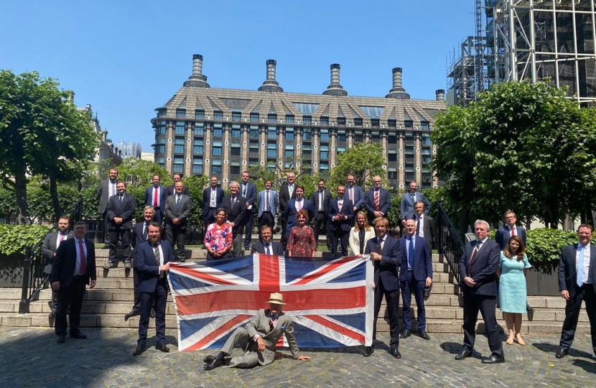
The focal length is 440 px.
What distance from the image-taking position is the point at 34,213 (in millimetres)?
42594

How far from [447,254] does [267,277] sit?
5267 millimetres

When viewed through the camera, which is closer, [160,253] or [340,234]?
[160,253]

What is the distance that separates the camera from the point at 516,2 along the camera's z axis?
107 feet

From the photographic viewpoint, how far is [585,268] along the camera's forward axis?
6.93 meters

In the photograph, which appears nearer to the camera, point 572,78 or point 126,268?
point 126,268

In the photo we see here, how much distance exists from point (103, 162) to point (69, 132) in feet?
131

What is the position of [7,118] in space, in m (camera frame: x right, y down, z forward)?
(-11.79, -3.04, 17.67)

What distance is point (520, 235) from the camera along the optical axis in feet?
28.8

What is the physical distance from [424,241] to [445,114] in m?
17.5

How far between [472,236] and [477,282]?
5.64 m

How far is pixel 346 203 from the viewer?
1004 centimetres

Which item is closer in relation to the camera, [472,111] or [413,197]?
[413,197]

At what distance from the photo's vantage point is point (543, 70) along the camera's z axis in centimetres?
3275

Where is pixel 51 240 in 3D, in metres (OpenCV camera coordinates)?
(-4.68, 0.88, 8.27)

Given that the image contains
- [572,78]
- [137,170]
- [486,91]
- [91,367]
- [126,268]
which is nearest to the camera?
[91,367]

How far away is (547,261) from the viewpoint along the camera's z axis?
10.7 meters

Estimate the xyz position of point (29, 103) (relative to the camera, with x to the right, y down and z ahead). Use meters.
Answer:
(-11.25, -3.81, 18.27)

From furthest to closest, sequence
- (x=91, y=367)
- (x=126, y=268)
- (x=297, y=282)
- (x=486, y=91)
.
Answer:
(x=486, y=91) > (x=126, y=268) > (x=297, y=282) > (x=91, y=367)

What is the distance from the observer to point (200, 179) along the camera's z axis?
204 feet

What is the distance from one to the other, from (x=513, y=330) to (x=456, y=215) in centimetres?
1759

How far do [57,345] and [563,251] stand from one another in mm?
8416

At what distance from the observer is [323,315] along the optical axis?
7082 millimetres
